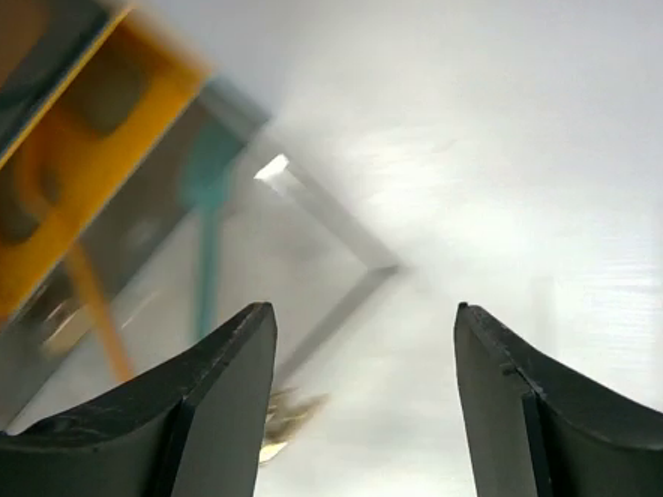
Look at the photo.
the spot at pixel (437, 470) camera range ... 13 inches
less depth (the spot at pixel (504, 305) vs the spot at pixel (131, 314)) ... The spot at pixel (504, 305)
est. distance the spot at pixel (522, 14) to the spot at pixel (437, 470) ... 10 inches
d(the spot at pixel (482, 195), the spot at pixel (131, 314)) ... 9 inches
the spot at pixel (522, 14) depth estimate ... 13 inches
